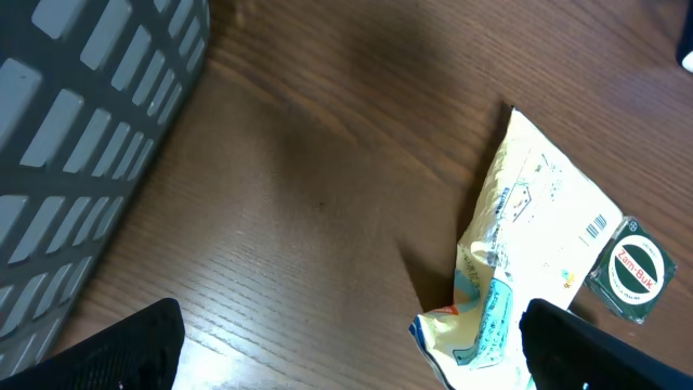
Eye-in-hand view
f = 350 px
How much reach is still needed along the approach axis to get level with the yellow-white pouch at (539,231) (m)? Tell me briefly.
Something like 0.141m.
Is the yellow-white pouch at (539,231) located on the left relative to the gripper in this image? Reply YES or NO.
NO
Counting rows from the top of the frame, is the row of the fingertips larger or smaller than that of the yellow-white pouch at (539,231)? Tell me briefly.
The row number is larger for the fingertips.
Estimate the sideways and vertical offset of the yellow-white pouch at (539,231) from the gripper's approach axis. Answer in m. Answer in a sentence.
Go 0.136m right and 0.060m down.
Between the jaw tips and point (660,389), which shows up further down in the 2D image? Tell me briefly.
Point (660,389) is further down in the 2D image.
